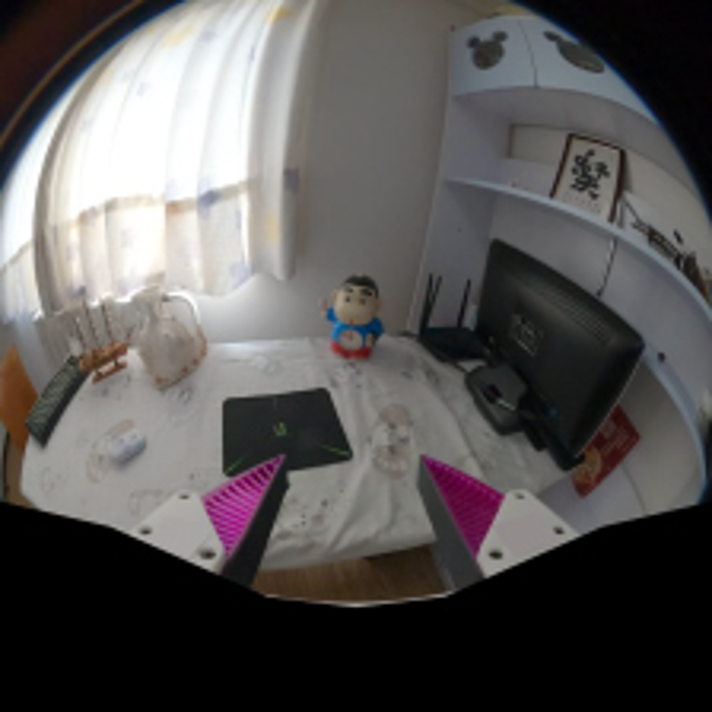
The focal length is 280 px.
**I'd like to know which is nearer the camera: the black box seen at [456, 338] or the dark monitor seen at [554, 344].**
the dark monitor

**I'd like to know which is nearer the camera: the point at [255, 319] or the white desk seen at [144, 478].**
the white desk seen at [144, 478]

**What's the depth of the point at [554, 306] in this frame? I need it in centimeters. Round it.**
47 cm

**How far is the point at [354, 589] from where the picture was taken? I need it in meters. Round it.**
0.83 m

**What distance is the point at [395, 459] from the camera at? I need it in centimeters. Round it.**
52 cm

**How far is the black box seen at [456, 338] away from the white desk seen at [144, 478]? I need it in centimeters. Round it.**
94 cm

